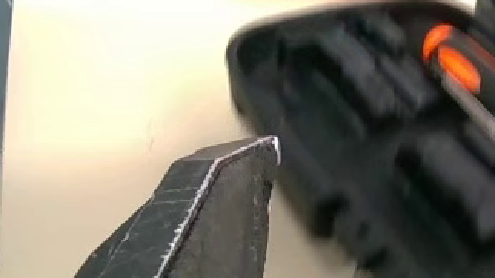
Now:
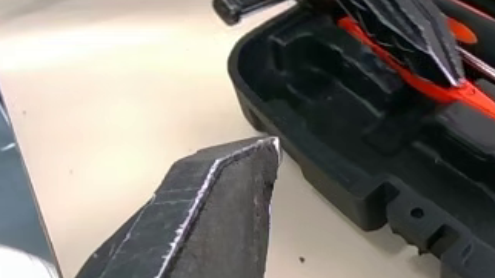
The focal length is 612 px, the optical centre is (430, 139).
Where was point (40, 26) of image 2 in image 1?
out of view
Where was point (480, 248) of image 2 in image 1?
out of view
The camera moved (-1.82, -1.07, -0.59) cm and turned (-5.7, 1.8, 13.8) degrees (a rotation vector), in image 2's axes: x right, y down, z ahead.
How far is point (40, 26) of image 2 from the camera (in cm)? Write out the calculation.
In image 1: out of view, so can't triangulate
Depth ~ 31.0 cm
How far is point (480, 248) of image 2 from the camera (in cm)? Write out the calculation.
In image 1: out of view, so can't triangulate
Depth ~ 21.0 cm
